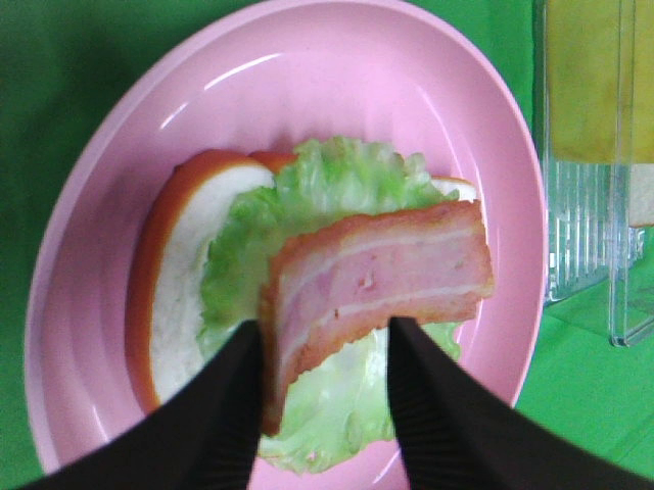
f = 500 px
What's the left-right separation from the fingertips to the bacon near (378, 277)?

right by 0.019 meters

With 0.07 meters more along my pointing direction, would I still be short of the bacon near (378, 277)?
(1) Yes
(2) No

(2)

